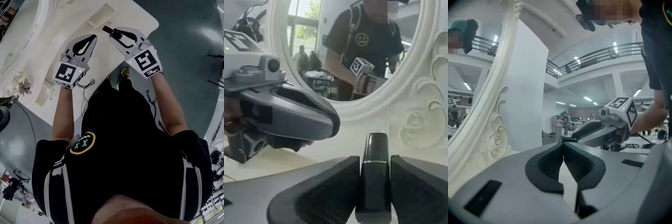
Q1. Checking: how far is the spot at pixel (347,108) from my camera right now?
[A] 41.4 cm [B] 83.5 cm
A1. [A]

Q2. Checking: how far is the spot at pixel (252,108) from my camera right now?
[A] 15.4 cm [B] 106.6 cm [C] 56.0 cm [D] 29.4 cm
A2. [A]

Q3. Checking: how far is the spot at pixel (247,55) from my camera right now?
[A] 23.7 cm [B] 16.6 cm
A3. [B]

